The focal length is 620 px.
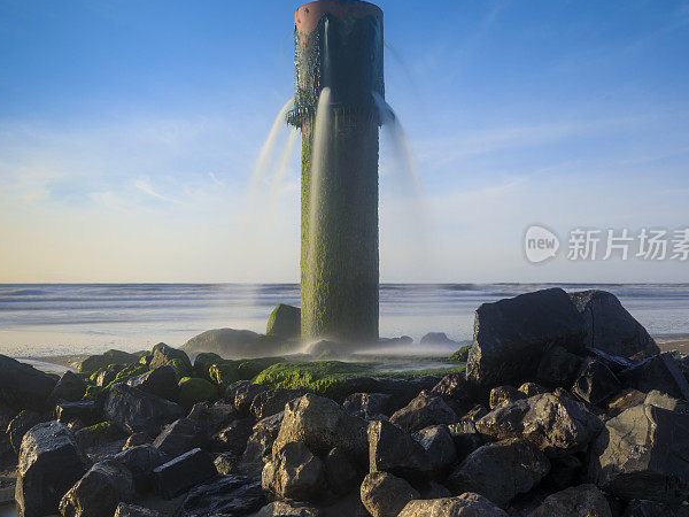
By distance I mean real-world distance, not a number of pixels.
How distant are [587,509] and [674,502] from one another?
0.51m

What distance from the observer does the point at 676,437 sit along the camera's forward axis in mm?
3291

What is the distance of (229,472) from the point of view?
4.26 meters

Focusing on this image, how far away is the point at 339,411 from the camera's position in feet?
12.4

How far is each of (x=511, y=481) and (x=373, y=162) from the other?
4766 mm

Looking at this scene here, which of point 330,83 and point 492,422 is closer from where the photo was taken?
point 492,422

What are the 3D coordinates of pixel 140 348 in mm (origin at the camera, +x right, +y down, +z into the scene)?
(-4608, 2032, 13960)

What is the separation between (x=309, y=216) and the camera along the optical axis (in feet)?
24.9

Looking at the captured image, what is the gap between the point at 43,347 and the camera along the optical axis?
14.8m

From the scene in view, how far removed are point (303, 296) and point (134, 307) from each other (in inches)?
1045

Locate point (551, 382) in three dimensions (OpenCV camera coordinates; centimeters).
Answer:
(148, 88, 456)

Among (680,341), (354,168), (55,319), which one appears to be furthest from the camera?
(55,319)

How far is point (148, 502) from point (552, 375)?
2.89 metres

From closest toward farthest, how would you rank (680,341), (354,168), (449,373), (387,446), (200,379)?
(387,446) < (449,373) < (200,379) < (354,168) < (680,341)

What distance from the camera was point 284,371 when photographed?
561 centimetres

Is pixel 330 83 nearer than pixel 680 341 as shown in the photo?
Yes

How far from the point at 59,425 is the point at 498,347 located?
3278mm

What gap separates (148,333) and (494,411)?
15521 mm

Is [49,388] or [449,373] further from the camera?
[49,388]

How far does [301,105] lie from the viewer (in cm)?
765

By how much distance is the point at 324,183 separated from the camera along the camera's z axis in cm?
739

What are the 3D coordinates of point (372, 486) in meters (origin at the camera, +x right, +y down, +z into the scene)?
(0.14, 1.19, 3.30)

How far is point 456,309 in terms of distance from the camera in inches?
1143
